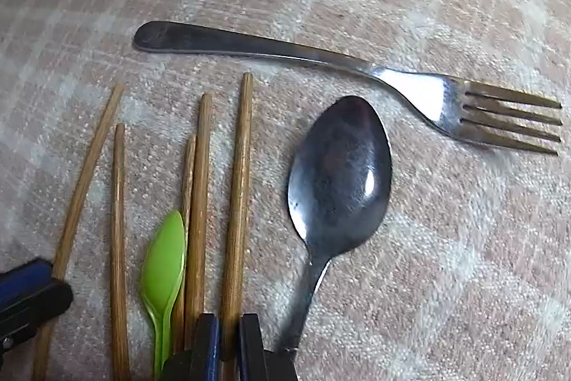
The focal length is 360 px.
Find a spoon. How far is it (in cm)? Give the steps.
Location: (340, 174)
Edge pixels: (293, 222), (376, 230)
Apparent span = sqrt((376 - 293)^2 + (230 - 222)^2) = 83 px
True span: about 2.7 cm
Depth = focal length * true span / apparent span = 360 * 2.7 / 83 = 11.7 cm
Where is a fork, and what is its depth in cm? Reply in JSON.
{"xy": [467, 110], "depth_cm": 10.2}
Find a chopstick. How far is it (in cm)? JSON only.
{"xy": [233, 274], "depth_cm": 12.5}
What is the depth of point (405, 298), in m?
0.11
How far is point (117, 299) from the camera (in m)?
0.14
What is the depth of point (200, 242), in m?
0.13
